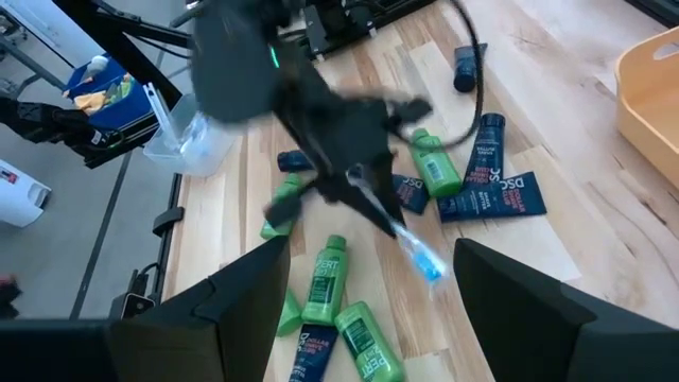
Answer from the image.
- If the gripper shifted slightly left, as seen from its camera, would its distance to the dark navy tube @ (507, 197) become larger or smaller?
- larger
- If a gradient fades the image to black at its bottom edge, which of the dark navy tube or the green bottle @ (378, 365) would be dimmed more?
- the green bottle
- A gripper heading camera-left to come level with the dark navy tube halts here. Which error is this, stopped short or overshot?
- overshot
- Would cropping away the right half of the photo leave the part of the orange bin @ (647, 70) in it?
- no
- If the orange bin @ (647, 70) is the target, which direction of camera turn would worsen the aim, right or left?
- left
